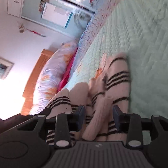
Query: From this vantage point, how far off is the surface at 101,66, in feet? Number only.
Result: 1.1
Query: Say which is nearer to the lens: the pillow at 56,76 or the wooden headboard at 33,79.
Result: pillow
Query: which one closer to camera, the surface at 34,105 or the surface at 35,16?
Result: surface at 34,105
Query: Estimate how far the wooden headboard at 33,79 lies from the pillow at 56,76 in the physical scene. Answer in feet. Number only.
Result: 1.7
Query: What's the depth to the surface at 39,99, in feet? Number only.
Result: 3.7
